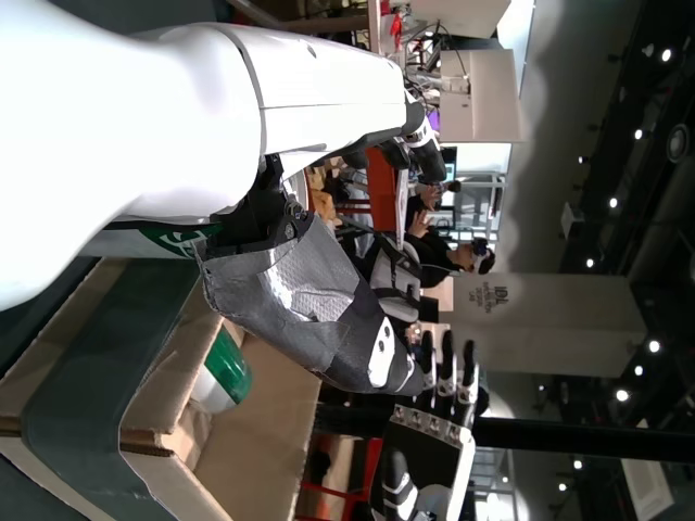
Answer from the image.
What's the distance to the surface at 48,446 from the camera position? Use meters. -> 0.181 meters
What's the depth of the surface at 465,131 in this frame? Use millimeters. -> 1649 millimeters
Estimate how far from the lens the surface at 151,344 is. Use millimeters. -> 198 millimeters
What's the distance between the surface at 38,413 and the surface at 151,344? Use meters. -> 0.049 meters
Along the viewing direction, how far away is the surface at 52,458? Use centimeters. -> 18.8 centimeters
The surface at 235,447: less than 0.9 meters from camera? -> yep
